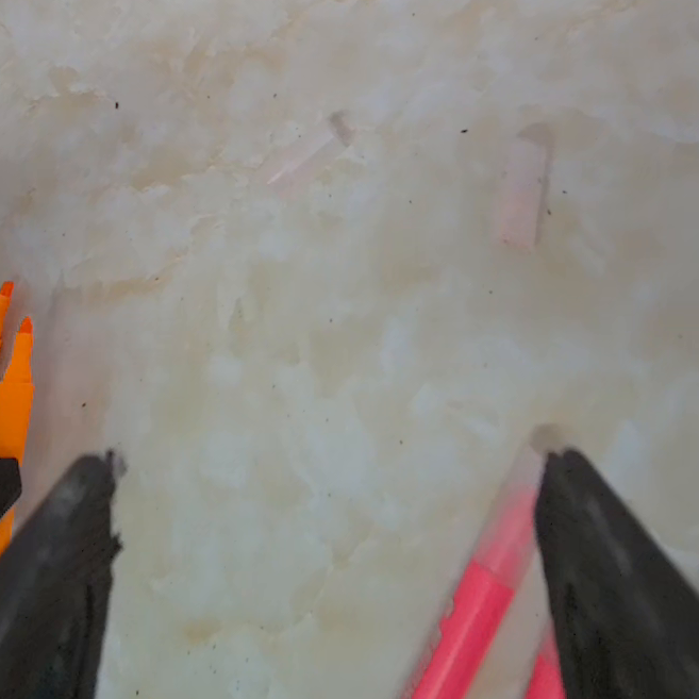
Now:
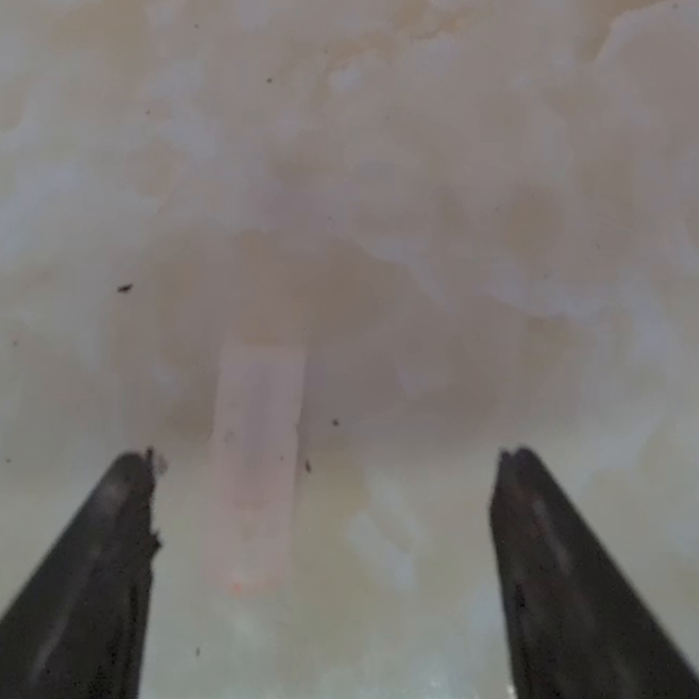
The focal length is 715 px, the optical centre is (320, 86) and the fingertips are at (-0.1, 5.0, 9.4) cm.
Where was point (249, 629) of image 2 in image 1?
[513, 285]
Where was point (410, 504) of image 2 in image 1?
[604, 233]
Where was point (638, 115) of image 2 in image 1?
out of view
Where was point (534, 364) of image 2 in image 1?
[680, 167]
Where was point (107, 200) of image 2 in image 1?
[459, 94]
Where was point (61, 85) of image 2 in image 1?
[440, 48]
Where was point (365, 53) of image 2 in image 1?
[587, 21]
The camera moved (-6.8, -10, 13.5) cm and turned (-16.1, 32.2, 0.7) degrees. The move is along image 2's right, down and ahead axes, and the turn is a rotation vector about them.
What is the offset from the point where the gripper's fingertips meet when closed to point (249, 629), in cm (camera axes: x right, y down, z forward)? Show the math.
Same point in image 1: (513, 285)
Lens distortion: small
With the camera's turn undone = (513, 285) rotated by (16.1, -32.2, -0.7) degrees = (99, 75)
Disparity in y = 75 - 629 = -554 px
Pixels from centre = 75 - 86 = -11 px
Depth = (focal length · move down - pixels from centre · move ahead) / disparity = (715 · (-10) - (-11) · 13.5) / (-554) = (-7150 - (-148.5)) / (-554) = -7001.5 / (-554) = 12.6 cm
Right of the camera ≈ -1.3 cm
Down from the camera ≈ 9.0 cm
From the fingertips = (right, down, depth) - fingertips = (-1.3, 9.0, 12.6) - (-0.1, 5.0, 9.4) = (-1.2, 4.0, 3.2) cm
Between the fingers? no
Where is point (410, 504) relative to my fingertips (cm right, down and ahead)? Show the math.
Same point in image 1: (604, 233)
Lens distortion: small
With the camera's turn undone = (604, 233) rotated by (16.1, -32.2, -0.7) degrees = (184, 21)
Disparity in y = 21 - 504 = -483 px
Pixels from centre = 21 - 86 = -65 px
Depth = (focal length · move down - pixels from centre · move ahead) / disparity = (715 · (-10) - (-65) · 13.5) / (-483) = (-7150 - (-877.5)) / (-483) = -6272.5 / (-483) = 13.0 cm
Right of the camera ≈ 1.6 cm
Down from the camera ≈ 7.1 cm
From the fingertips = (right, down, depth) - fingertips = (1.6, 7.1, 13.0) - (-0.1, 5.0, 9.4) = (1.7, 2.1, 3.6) cm
Between the fingers? no
